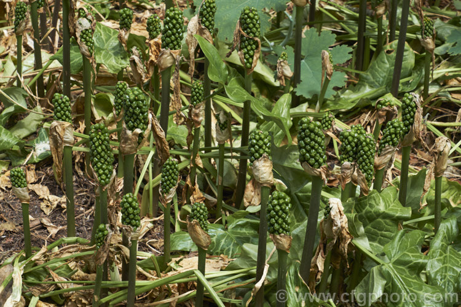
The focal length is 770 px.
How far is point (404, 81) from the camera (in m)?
1.608
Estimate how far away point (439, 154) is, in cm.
114.8
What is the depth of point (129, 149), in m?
1.035
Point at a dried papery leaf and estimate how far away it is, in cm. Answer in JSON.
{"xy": [59, 143], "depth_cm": 116.6}
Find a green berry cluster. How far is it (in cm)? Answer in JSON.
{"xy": [251, 32], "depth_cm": 121.2}
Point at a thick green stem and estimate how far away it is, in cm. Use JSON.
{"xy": [243, 144], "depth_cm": 136.1}
